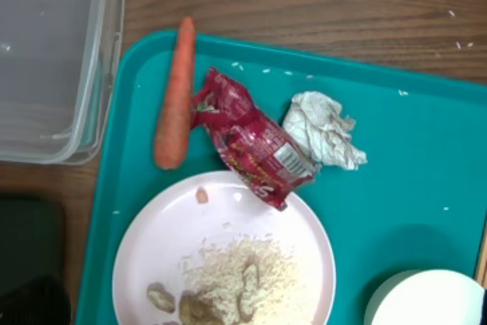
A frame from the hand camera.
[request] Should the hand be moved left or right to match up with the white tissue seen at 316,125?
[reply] Right.
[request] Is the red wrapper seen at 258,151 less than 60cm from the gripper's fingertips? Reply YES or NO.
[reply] YES.
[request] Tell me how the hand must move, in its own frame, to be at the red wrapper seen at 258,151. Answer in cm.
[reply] Left: 1.5cm, down: 9.8cm, forward: 26.2cm.
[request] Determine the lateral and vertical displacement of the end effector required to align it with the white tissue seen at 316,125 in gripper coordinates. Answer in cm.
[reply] Right: 3.4cm, down: 7.4cm.
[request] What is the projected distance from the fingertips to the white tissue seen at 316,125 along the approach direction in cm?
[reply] ~26.3cm.
